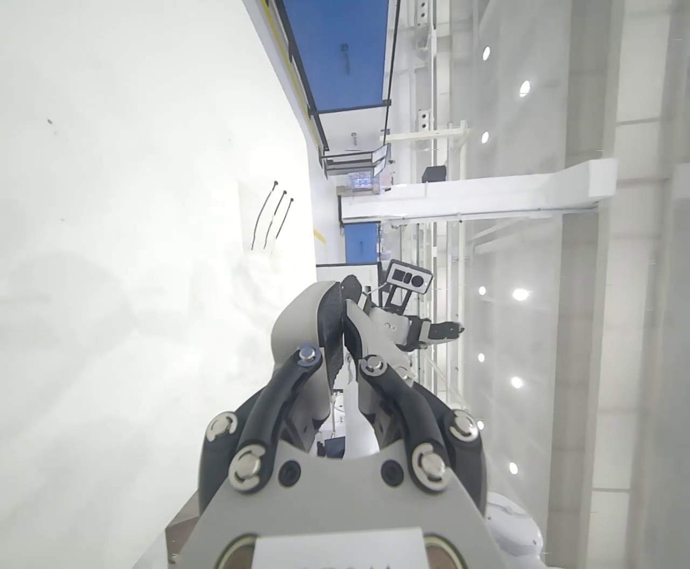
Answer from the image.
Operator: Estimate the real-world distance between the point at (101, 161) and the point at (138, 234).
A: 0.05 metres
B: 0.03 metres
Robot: A
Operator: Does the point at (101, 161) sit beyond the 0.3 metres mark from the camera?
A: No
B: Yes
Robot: A
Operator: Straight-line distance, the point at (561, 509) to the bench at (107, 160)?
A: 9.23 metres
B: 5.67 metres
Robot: B
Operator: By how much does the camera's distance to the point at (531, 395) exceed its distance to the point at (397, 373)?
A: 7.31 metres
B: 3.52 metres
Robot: B
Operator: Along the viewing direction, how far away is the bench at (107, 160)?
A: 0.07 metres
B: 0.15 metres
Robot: B
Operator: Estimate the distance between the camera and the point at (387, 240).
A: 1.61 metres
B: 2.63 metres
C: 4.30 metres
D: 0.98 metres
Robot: C
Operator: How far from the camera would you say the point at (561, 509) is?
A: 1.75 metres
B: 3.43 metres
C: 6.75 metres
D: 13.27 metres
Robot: B
